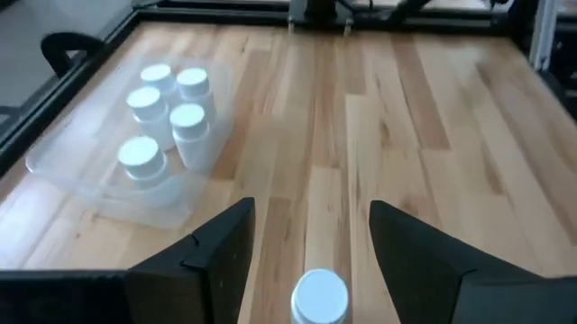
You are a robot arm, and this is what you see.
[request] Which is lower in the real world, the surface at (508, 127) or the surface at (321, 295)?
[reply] surface at (508, 127)
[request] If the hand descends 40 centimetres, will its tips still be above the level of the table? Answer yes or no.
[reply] No
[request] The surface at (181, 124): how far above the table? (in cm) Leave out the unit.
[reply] 7.6
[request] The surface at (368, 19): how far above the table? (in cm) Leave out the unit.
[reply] 2.1
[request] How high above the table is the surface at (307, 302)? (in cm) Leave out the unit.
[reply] 7.0
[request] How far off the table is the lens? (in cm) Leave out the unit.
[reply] 28.3
